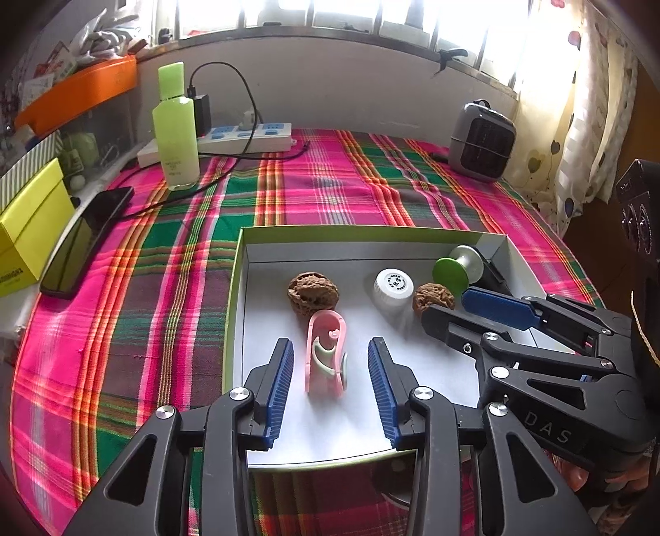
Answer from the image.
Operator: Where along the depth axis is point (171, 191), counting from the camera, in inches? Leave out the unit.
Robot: 9.9
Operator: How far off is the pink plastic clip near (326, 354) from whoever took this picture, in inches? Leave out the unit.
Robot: 5.3
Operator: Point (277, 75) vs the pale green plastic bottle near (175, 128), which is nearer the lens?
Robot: pale green plastic bottle near (175, 128)
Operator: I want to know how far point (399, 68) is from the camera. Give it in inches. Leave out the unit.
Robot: 15.4
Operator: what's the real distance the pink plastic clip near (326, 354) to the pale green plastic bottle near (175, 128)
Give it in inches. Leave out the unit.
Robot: 10.5
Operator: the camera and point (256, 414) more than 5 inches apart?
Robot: No
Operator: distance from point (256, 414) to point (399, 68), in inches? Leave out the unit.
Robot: 24.4
